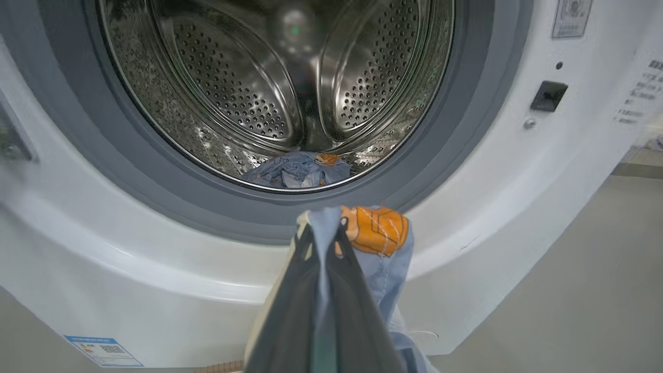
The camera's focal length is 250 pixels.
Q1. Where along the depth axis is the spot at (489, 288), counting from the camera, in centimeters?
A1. The distance between the lens and the spot at (489, 288) is 31 centimeters.

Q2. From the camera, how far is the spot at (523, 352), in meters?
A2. Relative to the camera, the spot at (523, 352) sits at a depth of 0.45 meters.

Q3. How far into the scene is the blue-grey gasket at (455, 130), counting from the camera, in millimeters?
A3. The blue-grey gasket at (455, 130) sits 196 millimeters from the camera.

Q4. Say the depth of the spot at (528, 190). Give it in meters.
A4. The camera is separated from the spot at (528, 190) by 0.22 meters.

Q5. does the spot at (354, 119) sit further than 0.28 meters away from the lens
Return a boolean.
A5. True

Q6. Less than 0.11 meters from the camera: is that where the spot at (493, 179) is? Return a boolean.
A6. False

